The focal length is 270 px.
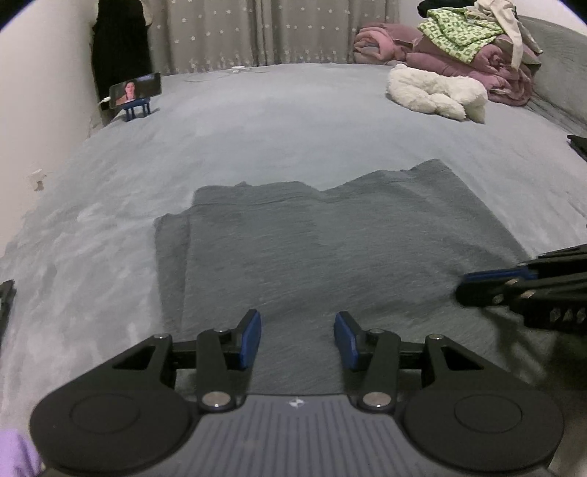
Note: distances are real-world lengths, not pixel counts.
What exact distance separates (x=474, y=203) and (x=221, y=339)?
261mm

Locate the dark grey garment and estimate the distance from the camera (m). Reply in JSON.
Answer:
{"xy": [330, 250], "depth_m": 0.200}

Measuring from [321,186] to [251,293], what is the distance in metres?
0.15

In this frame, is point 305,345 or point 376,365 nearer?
point 376,365

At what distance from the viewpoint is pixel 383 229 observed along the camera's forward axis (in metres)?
0.22

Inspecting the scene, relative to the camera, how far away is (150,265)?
7.80 inches

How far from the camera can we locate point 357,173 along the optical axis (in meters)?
0.30

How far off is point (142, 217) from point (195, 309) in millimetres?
141

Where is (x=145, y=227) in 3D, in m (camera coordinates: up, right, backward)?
(0.026, -0.144, -0.231)

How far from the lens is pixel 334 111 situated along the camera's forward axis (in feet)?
1.59

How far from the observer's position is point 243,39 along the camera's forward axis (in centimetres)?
169.0

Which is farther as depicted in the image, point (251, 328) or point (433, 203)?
point (433, 203)

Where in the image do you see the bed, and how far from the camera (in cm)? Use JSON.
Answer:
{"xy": [293, 121], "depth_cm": 43.3}

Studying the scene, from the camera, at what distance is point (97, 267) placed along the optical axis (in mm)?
193

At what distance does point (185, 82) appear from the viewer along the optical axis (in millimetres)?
941

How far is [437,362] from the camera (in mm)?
74

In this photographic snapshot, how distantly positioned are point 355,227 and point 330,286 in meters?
0.07

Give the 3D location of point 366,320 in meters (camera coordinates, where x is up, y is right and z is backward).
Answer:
(-0.040, 0.043, -0.159)

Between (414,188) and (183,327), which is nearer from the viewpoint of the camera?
(183,327)
